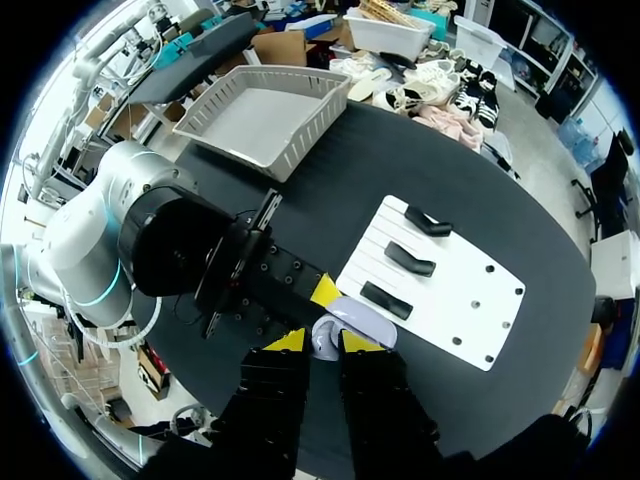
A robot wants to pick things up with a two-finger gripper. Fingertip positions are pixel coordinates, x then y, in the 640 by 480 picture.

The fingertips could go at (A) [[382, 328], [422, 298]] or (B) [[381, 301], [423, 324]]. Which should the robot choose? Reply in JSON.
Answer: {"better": "A", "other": "slips"}

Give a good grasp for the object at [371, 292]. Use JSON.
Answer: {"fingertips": [[375, 312], [392, 286]]}

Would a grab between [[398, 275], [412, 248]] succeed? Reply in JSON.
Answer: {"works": true}

